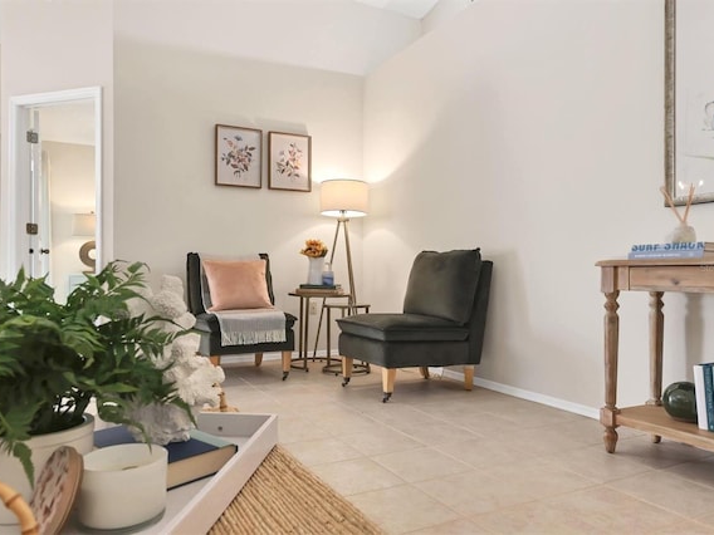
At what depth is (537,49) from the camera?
129 inches

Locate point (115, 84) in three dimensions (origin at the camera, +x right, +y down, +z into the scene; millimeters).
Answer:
(-1863, -1408, 4117)

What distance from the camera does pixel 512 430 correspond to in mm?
2622

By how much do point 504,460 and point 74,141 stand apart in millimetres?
6213

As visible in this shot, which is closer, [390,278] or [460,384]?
[460,384]

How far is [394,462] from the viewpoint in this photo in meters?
2.15

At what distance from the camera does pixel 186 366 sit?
1.11 metres

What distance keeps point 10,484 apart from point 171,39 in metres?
4.25

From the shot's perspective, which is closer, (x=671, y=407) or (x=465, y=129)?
(x=671, y=407)

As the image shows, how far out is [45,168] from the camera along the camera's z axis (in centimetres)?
620

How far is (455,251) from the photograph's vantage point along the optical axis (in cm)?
355

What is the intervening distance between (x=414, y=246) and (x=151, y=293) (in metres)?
3.35

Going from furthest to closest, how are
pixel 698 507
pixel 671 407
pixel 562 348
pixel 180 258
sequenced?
pixel 180 258 > pixel 562 348 > pixel 671 407 > pixel 698 507

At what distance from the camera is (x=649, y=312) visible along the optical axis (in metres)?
2.58

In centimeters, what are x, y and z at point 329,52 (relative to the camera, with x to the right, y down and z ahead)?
(-25, -200, 500)

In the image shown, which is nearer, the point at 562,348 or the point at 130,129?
the point at 562,348

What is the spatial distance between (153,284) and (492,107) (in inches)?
112

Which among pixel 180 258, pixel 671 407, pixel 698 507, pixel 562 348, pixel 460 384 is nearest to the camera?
pixel 698 507

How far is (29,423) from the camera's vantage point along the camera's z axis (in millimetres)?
799

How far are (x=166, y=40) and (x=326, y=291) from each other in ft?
7.88

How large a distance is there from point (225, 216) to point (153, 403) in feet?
11.9

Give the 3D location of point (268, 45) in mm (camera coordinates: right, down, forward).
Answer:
(-781, -1951, 4739)

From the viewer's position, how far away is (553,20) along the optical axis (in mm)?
3177
